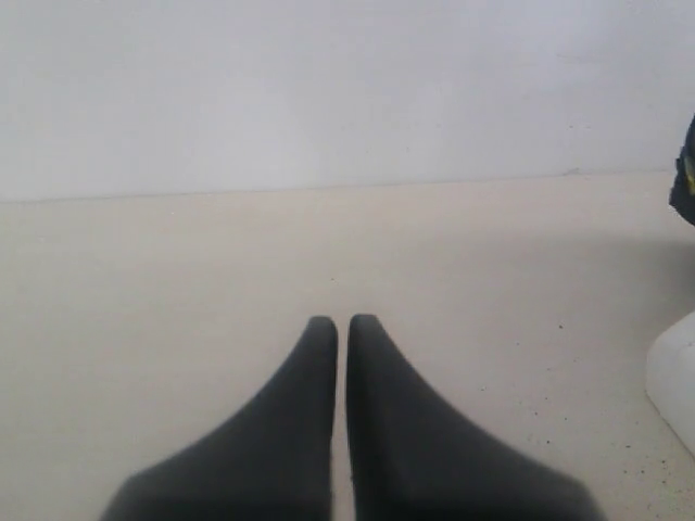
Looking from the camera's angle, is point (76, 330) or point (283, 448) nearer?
point (283, 448)

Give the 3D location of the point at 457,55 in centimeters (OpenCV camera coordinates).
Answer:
(13.2, -21.2, 63.1)

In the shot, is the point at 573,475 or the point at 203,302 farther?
the point at 203,302

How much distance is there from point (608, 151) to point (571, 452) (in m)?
0.500

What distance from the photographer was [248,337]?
436mm

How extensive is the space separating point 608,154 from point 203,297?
1.823 feet

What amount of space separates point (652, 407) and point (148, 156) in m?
0.574

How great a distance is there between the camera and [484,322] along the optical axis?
1.459 feet

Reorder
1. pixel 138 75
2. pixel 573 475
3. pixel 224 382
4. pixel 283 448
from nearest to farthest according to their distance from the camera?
pixel 283 448, pixel 573 475, pixel 224 382, pixel 138 75

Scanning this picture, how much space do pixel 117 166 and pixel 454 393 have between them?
493mm

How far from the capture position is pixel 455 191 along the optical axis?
68.7 centimetres

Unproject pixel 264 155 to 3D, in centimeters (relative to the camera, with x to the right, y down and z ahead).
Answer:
(-10.1, -10.1, 67.0)

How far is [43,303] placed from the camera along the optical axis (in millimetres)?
485

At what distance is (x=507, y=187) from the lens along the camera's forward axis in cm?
69.5

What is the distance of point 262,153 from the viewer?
0.668 m

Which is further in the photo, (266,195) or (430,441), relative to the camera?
(266,195)

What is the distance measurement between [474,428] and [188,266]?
19.48 inches

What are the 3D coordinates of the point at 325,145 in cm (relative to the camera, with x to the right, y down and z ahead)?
(-2.5, -11.4, 67.2)

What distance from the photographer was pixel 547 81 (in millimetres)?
657

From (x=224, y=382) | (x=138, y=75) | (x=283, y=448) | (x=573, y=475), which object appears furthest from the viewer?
(x=138, y=75)

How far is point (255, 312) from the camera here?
46.5 centimetres

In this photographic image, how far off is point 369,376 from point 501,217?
0.561 metres

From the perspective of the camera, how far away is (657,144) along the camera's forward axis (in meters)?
0.715
